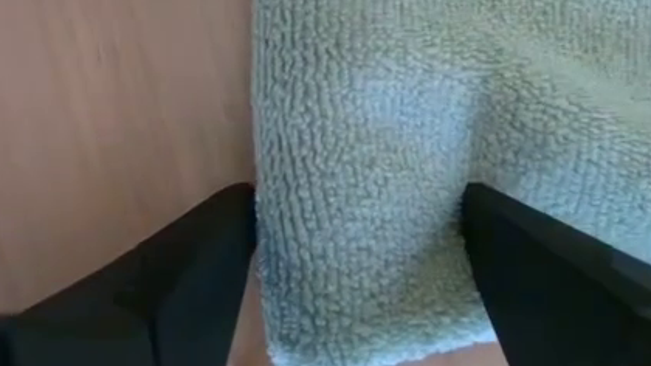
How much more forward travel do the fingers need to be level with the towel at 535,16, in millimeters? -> Approx. 20 mm.
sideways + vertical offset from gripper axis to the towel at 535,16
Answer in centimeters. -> Shift 3.9 cm to the right and 3.8 cm up.
